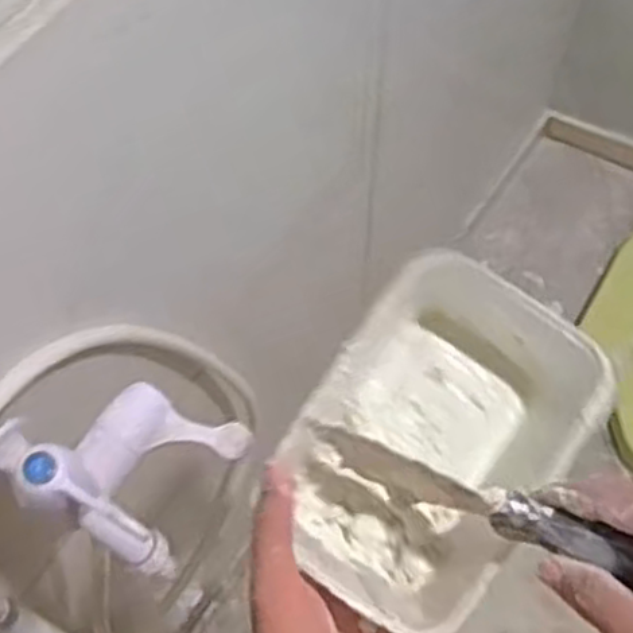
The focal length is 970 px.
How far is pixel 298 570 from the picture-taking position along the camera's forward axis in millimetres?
477

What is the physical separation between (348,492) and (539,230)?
3.715 ft

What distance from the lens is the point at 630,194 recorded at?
5.304 feet

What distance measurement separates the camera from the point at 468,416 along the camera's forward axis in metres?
0.554

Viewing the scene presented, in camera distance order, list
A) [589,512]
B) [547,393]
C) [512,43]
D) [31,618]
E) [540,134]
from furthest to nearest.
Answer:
1. [540,134]
2. [512,43]
3. [31,618]
4. [547,393]
5. [589,512]

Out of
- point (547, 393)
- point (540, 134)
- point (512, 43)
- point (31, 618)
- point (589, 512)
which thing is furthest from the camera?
point (540, 134)

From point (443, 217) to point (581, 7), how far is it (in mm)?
368

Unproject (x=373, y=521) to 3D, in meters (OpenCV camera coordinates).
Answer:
(0.031, 0.113, 0.538)

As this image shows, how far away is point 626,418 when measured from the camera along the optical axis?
1.372m

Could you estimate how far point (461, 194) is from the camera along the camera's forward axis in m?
1.560

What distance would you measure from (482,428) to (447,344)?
0.052m

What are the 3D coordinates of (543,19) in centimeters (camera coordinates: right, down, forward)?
(33.7, -44.2, 146.0)

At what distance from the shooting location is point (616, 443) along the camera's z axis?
1.395 metres

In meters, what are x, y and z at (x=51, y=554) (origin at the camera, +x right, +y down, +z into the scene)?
(-0.214, 0.192, 0.777)

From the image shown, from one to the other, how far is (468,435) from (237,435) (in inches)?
5.65

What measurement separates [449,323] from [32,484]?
0.805ft

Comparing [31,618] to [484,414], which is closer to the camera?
[484,414]

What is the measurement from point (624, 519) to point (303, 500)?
187mm

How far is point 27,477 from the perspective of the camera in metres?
0.504

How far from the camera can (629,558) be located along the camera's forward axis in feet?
1.369

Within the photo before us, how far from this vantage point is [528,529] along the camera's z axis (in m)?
0.439

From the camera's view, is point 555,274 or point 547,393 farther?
point 555,274

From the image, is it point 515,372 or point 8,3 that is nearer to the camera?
point 8,3
